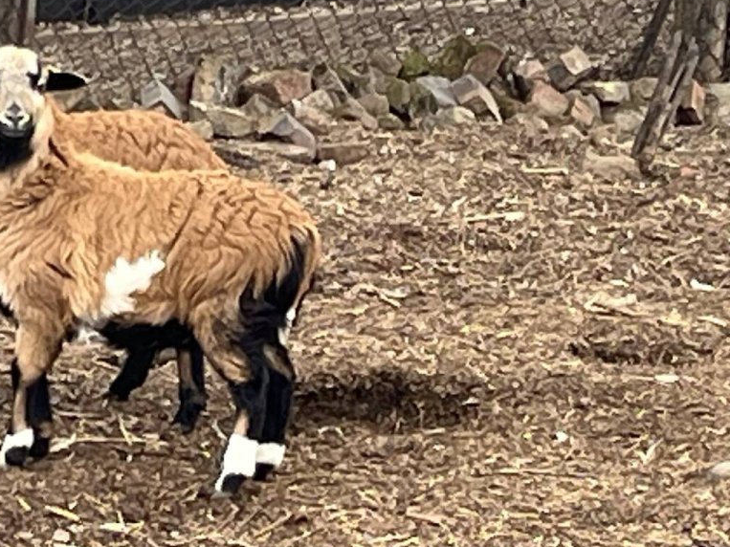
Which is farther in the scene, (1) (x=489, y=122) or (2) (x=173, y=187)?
(1) (x=489, y=122)

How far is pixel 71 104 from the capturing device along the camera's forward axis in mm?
9857

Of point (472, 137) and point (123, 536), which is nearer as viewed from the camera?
point (123, 536)

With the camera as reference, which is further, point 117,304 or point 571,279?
point 571,279

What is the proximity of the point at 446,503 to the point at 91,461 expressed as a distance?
925mm

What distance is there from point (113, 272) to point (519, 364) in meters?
1.55

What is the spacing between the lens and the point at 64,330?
19.8ft

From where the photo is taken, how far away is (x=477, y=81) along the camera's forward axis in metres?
10.6

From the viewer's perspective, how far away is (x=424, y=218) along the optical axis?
8.70 m

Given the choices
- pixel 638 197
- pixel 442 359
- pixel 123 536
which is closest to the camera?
pixel 123 536

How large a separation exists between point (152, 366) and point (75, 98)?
3.06 m

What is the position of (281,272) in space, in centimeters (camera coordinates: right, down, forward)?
(-20, 0, 586)

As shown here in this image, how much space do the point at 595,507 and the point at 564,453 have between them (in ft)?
1.34

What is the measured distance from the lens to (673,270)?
822 centimetres

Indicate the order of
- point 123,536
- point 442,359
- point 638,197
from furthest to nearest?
point 638,197 > point 442,359 > point 123,536

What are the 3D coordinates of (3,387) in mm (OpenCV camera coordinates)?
(-999, 316, 6850)

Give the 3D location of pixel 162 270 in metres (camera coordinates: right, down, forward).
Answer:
(-0.48, -0.01, 5.90)

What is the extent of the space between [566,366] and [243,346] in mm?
1472

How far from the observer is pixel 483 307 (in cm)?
774

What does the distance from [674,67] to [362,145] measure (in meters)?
1.24

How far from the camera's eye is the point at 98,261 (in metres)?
5.97

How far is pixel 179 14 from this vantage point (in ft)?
39.2

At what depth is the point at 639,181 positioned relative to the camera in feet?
30.7
